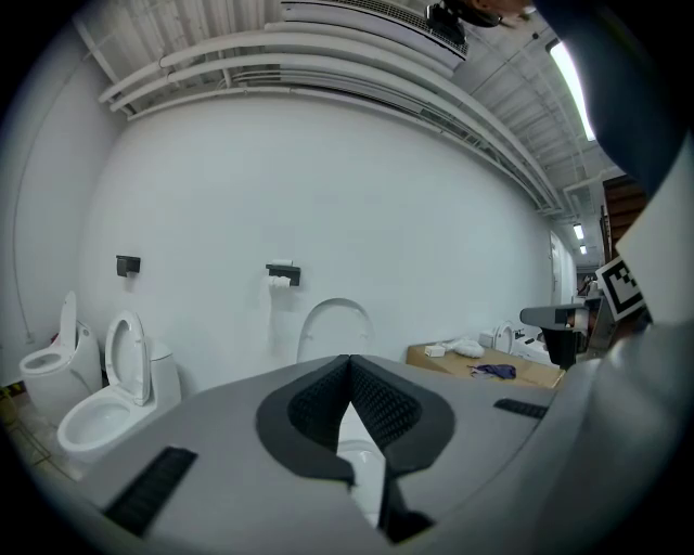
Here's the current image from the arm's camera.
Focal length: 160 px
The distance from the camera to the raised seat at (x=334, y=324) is 71.1 cm.
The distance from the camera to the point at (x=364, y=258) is 95.9 cm.
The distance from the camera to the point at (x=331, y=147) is 92.4 cm.
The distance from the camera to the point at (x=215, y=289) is 75.8 cm.
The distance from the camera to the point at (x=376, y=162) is 99.8 cm.
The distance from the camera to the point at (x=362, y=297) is 95.1 cm.
